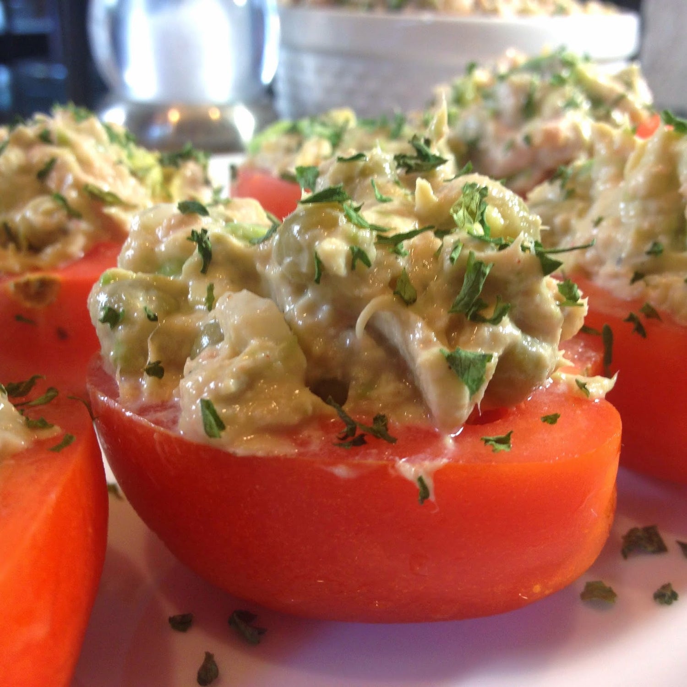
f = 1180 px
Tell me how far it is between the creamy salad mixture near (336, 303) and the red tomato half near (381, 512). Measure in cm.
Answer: roughly 2.5 centimeters
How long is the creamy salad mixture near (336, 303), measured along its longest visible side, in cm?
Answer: roughly 5.5 centimeters
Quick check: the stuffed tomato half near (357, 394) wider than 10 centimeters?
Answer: no
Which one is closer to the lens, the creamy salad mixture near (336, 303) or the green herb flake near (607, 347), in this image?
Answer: the creamy salad mixture
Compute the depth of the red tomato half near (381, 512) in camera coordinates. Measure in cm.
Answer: roughly 13.4 centimeters
